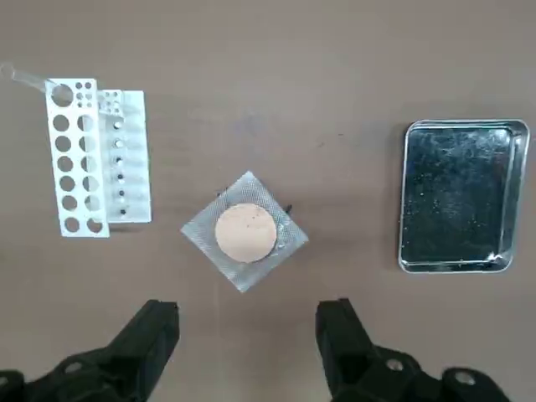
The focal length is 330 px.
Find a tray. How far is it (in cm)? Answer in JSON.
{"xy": [464, 165], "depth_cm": 55.3}
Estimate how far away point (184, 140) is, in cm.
54.2
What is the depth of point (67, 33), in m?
0.511
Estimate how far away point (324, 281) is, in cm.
58.9
